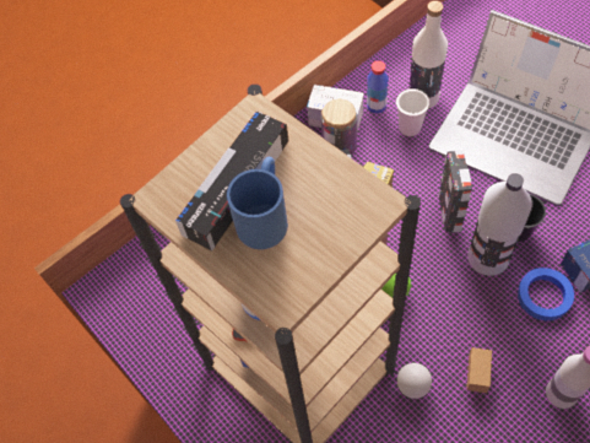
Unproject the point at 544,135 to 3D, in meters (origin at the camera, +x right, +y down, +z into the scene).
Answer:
(0.577, -0.199, 1.770)

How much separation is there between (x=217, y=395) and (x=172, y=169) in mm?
676

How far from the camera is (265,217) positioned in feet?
2.859

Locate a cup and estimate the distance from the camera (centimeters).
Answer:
(411,104), 178.9 centimeters

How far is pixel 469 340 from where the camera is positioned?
61.22 inches

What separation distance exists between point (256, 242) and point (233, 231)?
4.6 cm

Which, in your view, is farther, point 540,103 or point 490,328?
point 540,103

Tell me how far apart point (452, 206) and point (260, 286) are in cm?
76.6

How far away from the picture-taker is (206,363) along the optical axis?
4.994 ft

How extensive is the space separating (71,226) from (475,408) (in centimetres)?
176.3

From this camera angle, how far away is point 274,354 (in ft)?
3.411

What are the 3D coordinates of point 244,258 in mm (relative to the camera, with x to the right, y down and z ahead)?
(-62, 45, 932)

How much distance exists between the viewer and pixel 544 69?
5.687ft

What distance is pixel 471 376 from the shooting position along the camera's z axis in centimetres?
147.5

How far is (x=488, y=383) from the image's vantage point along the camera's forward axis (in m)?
1.466

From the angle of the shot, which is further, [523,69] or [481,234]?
[523,69]

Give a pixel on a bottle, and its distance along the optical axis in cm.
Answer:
(574, 377), 134.9 cm

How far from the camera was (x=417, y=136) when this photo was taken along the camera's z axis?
180.6cm
